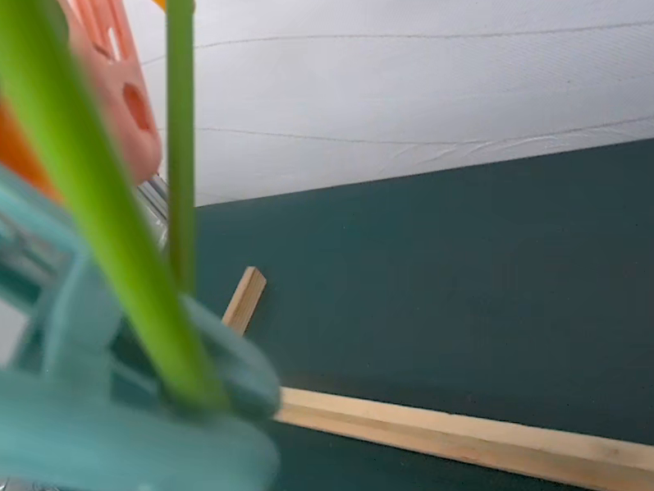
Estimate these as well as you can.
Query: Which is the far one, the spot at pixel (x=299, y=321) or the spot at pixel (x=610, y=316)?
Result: spot at pixel (x=299, y=321)
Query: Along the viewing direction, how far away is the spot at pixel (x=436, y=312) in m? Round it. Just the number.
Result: 0.48
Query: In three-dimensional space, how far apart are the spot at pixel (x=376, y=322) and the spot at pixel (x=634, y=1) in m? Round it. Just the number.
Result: 0.27
